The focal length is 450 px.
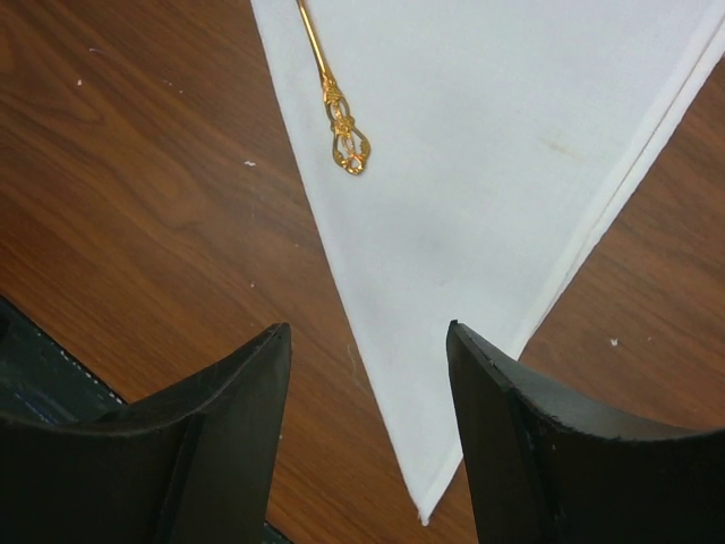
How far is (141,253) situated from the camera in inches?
13.62

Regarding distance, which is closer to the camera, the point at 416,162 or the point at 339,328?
the point at 416,162

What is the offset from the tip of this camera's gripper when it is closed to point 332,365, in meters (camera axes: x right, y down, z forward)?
(-0.027, 0.046, 0.180)

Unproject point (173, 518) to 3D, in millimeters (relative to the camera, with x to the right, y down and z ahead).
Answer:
(-30, 36, 66)

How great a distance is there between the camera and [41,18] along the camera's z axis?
33.2 centimetres

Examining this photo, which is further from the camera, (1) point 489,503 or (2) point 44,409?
(2) point 44,409

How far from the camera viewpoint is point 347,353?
0.33 metres

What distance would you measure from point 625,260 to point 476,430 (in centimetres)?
22.2

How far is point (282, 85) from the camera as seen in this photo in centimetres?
30.3

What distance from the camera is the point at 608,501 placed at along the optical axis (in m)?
0.06

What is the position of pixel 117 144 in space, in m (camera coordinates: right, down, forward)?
(-0.193, -0.102, 0.336)

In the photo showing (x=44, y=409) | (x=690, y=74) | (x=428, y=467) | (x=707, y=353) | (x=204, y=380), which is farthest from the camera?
(x=44, y=409)

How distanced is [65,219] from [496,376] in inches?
15.06

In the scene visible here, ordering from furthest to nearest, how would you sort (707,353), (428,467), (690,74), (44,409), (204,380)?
(44,409)
(428,467)
(707,353)
(690,74)
(204,380)

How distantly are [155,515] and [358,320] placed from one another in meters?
0.26

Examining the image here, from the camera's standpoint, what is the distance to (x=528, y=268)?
0.29 meters

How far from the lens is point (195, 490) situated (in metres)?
0.07

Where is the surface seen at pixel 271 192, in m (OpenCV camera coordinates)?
(-0.071, -0.062, 0.318)

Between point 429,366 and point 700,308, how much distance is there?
0.17 metres

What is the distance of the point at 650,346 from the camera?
28.4 cm

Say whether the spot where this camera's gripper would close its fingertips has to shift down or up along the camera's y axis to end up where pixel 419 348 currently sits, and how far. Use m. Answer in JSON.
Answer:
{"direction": "down", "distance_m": 0.031}

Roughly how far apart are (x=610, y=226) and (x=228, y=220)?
0.853 feet

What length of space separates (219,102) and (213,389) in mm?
280

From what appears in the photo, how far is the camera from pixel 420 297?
1.007 ft

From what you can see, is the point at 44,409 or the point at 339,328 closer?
the point at 339,328

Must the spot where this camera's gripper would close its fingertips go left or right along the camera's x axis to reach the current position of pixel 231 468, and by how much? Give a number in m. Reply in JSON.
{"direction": "left", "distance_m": 0.027}

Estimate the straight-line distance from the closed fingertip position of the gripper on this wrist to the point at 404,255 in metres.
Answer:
0.16
